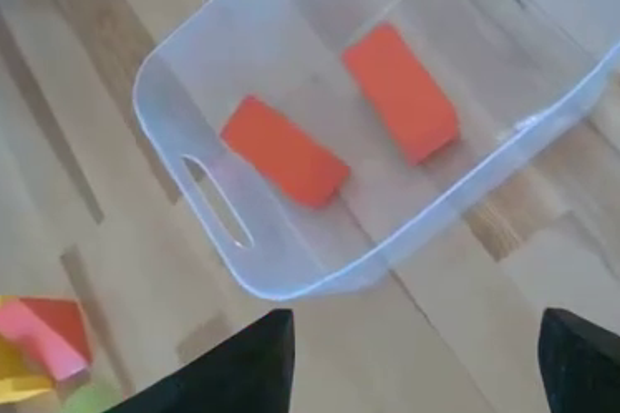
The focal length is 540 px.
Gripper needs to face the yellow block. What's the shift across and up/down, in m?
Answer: Left by 0.22 meters, down by 0.13 meters
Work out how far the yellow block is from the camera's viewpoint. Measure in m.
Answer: Roughly 0.31 meters
